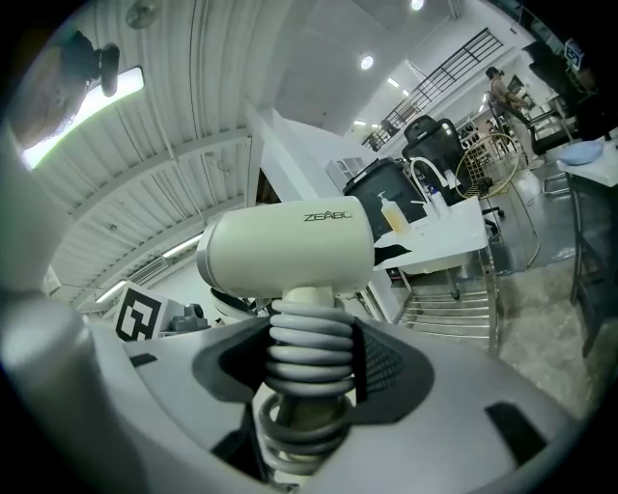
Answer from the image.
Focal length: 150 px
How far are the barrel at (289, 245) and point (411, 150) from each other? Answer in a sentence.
That's roughly 154 centimetres.
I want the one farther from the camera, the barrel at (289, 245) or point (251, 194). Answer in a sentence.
Point (251, 194) is the farther one.
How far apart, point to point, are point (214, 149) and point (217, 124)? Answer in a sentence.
I get 31 centimetres.
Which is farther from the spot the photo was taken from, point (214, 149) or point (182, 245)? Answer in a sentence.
Point (182, 245) is further.
